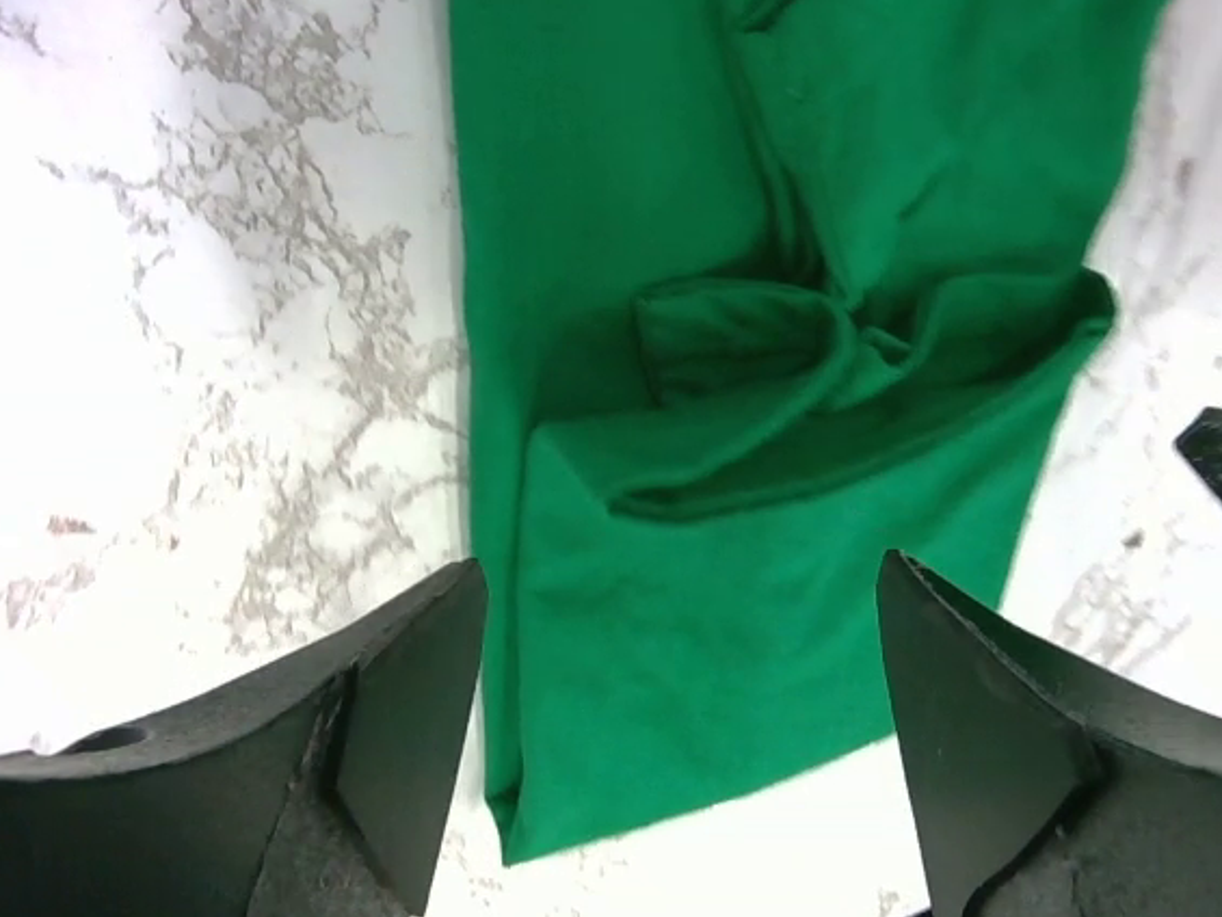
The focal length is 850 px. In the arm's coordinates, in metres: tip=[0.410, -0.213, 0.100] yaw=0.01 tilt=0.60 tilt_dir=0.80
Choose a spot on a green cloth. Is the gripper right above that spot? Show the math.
Green cloth: at (788, 191)
Going straight down, the gripper lands at: (608, 491)
Offset right in the picture ≈ 0.060 m
Offset up in the picture ≈ 0.051 m
Picture right, in the arm's axes = (cos(yaw), sin(yaw)) = (cos(0.01), sin(0.01)) = (1.000, 0.010)
Picture up, in the arm's axes = (-sin(yaw), cos(yaw)) = (-0.010, 1.000)
Move = offset right × picture right + offset up × picture up = 0.060 × (1.000, 0.010) + 0.051 × (-0.010, 1.000) = (0.059, 0.052) m
Goal = tip + move = (0.410, -0.213) + (0.059, 0.052) = (0.469, -0.161) m
Distance to move = √(0.059² + 0.052²) = 0.079 m
Lined up (within 0.02 m)? 0.079 ≥ 0.02, so no
